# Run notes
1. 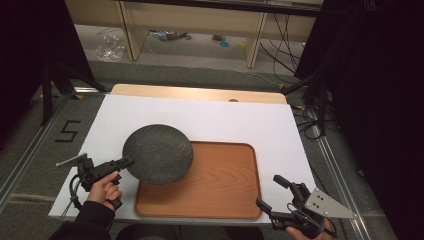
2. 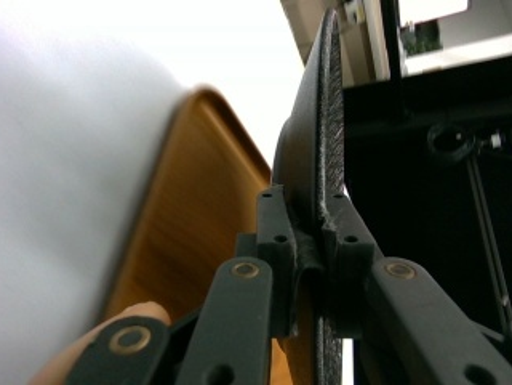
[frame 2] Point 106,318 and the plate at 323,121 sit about 12.1 centimetres from each other.
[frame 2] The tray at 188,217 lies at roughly 21.2 centimetres from the camera.
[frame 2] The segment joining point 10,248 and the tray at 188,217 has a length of 10.2 centimetres.
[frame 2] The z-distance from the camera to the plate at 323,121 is 11.3 centimetres.
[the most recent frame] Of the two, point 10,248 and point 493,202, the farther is point 493,202.
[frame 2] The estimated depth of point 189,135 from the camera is 22.1 centimetres.
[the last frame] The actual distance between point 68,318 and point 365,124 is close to 128.2 centimetres.
